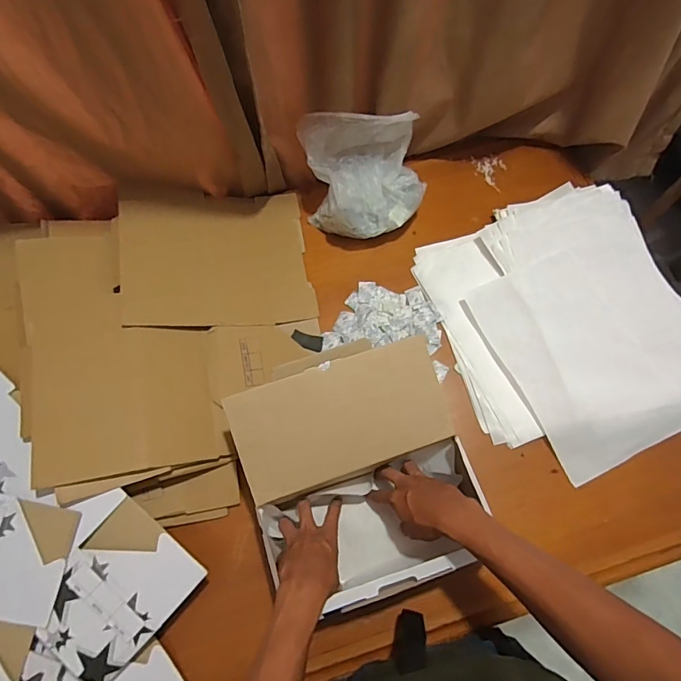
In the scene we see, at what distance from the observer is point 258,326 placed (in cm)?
75.5

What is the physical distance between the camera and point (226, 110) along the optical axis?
0.63m

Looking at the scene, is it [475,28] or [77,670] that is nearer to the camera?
[77,670]

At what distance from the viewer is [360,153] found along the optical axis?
0.79m

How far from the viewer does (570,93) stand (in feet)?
2.56

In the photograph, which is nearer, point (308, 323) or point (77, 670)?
point (77, 670)

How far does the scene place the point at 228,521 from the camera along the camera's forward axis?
66.3 cm

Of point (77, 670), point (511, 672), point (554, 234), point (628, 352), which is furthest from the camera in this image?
point (554, 234)

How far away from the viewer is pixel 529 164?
0.87 metres

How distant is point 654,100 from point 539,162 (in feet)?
0.88

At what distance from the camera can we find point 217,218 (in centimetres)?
82.4

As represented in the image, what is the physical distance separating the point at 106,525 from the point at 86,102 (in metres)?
0.55

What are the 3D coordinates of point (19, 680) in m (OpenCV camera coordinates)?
(-0.386, 0.409, 0.539)

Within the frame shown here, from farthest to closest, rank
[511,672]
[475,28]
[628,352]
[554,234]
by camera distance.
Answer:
[554,234]
[628,352]
[475,28]
[511,672]

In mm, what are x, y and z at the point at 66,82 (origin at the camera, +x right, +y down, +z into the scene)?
(-329, -310, 537)

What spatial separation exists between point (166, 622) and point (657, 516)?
0.71 metres

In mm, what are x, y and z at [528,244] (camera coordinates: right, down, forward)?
(335, -171, 799)

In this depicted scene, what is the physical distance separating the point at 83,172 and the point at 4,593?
1.938 ft

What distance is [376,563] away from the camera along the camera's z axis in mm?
624

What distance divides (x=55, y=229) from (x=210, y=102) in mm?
327

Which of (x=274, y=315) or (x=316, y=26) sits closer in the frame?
(x=316, y=26)

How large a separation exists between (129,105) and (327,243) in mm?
371

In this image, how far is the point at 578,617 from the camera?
1.331 feet
